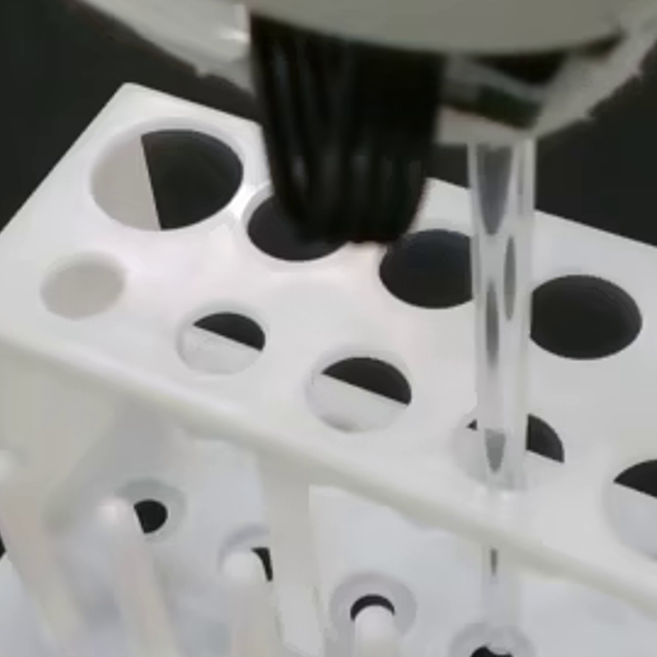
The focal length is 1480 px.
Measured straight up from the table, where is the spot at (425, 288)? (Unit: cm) roughly 0.0 cm
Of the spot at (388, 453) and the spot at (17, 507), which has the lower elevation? the spot at (17, 507)
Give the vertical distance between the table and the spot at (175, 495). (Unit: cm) roughly 0.0 cm
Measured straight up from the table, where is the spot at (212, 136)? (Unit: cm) roughly 8.8 cm
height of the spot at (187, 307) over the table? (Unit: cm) roughly 8.9 cm
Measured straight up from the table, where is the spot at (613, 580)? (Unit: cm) roughly 8.8 cm
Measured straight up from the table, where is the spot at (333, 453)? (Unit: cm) roughly 9.1 cm
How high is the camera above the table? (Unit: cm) roughly 30.1 cm
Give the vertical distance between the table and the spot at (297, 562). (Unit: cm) roughly 4.7 cm
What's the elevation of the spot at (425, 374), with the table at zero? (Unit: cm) roughly 9.0 cm
